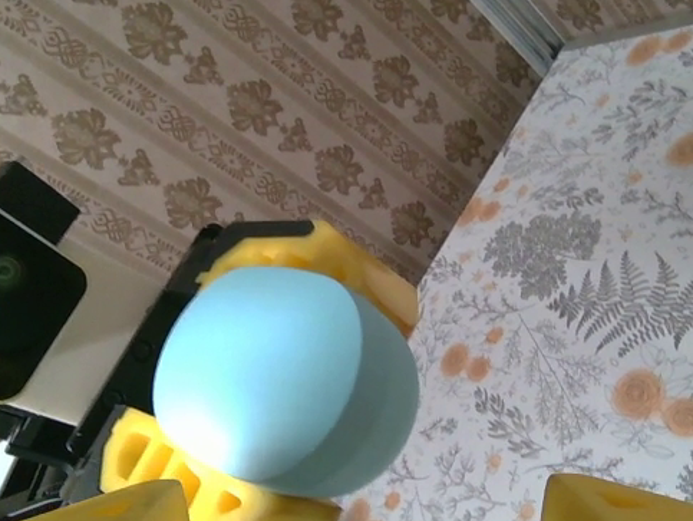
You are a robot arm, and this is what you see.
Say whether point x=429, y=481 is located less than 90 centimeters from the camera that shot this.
yes
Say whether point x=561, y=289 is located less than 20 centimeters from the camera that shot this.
no
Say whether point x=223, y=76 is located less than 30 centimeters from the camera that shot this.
no
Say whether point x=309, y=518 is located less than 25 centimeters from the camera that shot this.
yes
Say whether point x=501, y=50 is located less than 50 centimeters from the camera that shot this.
no
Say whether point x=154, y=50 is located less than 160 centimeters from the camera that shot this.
yes
